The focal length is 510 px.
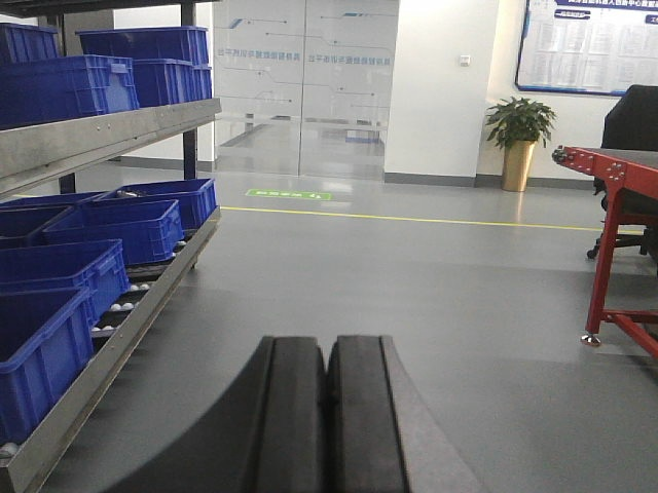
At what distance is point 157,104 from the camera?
167.0 cm

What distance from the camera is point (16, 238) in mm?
1673

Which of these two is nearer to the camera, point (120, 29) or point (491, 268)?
point (120, 29)

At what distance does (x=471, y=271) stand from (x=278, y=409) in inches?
114.55

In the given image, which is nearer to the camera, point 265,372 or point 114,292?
point 265,372

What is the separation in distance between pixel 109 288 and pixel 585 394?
1.59 meters

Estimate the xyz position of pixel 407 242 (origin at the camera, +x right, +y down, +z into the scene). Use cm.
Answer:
(56.3, 9.6, 329.9)

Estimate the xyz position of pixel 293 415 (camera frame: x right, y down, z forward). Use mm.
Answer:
(-5, 32, 86)

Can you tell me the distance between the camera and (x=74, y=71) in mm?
1206

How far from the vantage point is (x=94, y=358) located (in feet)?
3.71

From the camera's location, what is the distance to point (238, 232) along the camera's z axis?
3349 millimetres

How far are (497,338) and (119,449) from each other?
1474 mm

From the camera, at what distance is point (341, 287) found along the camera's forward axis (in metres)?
2.54

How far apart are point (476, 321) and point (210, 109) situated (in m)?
1.50

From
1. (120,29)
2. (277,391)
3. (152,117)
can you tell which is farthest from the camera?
(120,29)

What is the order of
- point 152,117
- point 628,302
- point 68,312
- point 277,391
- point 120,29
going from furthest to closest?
1. point 628,302
2. point 120,29
3. point 152,117
4. point 68,312
5. point 277,391

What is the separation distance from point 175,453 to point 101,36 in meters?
2.30

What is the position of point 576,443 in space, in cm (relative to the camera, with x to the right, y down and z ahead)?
(75.5, 63.8, 151.7)

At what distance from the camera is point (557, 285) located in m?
2.73

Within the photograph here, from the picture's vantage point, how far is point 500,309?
2.38 meters

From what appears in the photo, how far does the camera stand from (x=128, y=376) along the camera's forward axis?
172.2 centimetres

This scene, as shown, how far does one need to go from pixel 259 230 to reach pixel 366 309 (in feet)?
4.26
